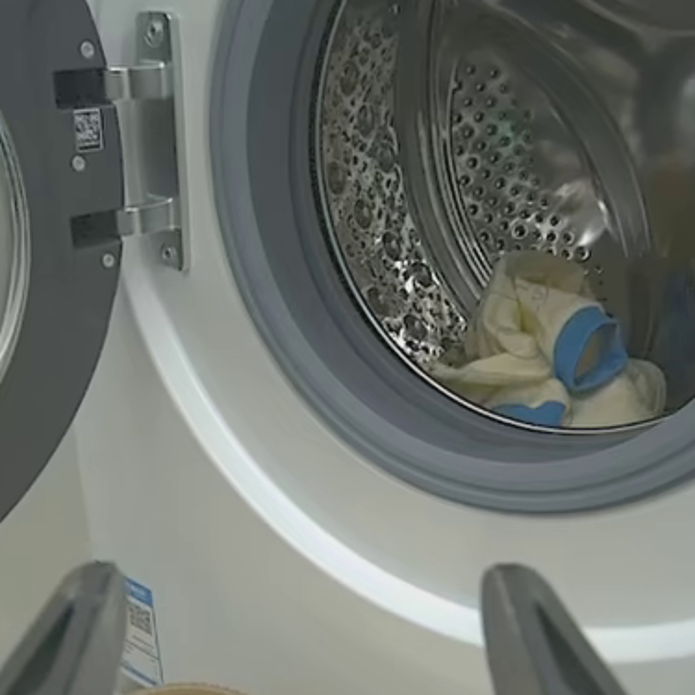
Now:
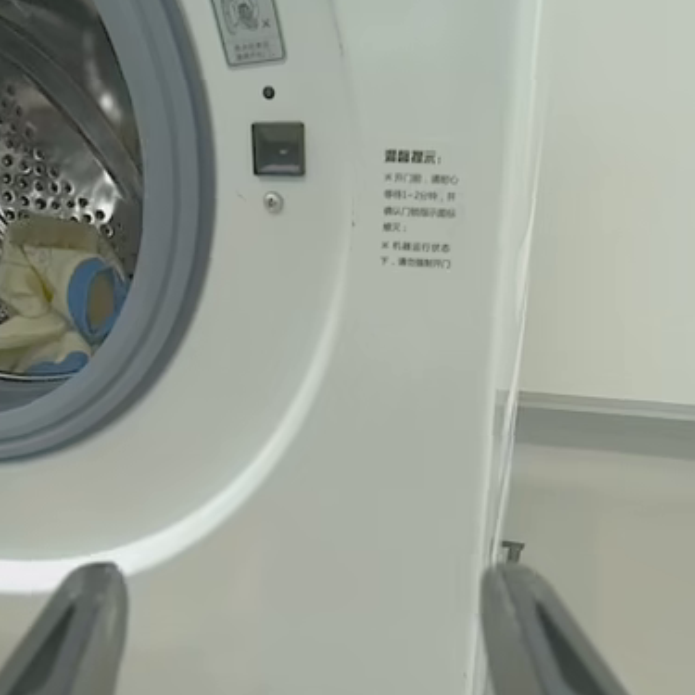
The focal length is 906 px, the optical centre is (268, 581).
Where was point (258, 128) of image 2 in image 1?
out of view
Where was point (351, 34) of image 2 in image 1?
out of view
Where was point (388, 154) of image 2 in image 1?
out of view
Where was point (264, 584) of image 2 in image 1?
out of view
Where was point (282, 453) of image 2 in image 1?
out of view
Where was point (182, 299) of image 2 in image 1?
out of view
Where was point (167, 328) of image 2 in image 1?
out of view
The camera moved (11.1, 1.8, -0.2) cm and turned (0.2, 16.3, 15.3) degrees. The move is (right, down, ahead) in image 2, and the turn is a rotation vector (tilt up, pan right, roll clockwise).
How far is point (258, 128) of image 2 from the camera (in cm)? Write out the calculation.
Same point in image 1: out of view, so can't triangulate
Estimated depth ≈ 36.3 cm
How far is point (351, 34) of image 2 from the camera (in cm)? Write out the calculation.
Same point in image 1: out of view, so can't triangulate
Estimated depth ≈ 32.2 cm
